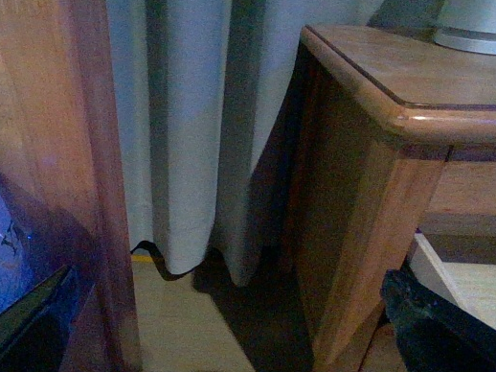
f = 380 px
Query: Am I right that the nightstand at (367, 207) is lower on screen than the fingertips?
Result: No.
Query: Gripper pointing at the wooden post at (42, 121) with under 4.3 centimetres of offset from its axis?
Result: no
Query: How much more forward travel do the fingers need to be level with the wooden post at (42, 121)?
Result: I'd say 14.4 centimetres.
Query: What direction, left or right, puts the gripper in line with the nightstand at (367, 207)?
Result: Right!
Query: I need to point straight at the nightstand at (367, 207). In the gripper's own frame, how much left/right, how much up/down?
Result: It's 15.8 centimetres right and 11.9 centimetres down in the gripper's frame.
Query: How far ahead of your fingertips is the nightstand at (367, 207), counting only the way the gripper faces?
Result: Approx. 23.8 centimetres.
